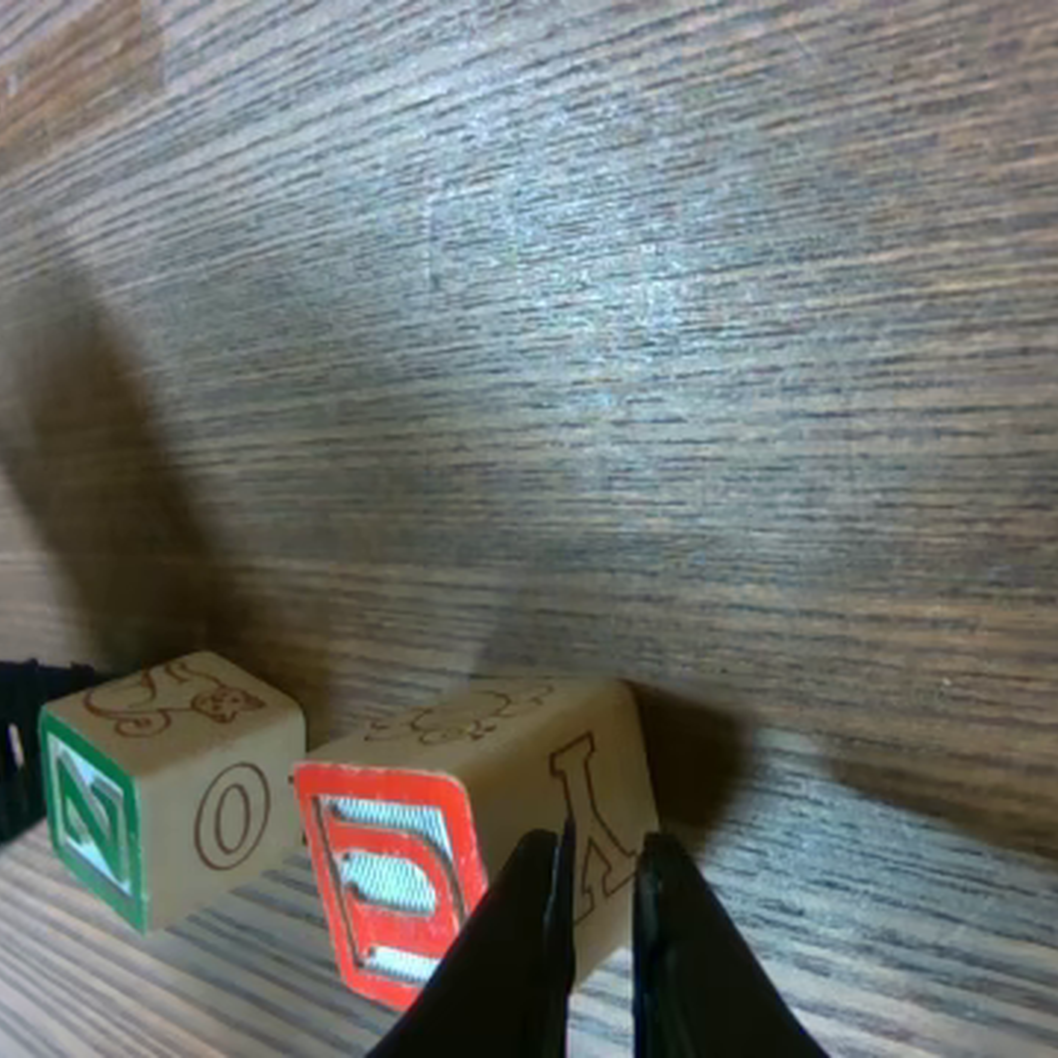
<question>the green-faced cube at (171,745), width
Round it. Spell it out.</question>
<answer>four centimetres</answer>
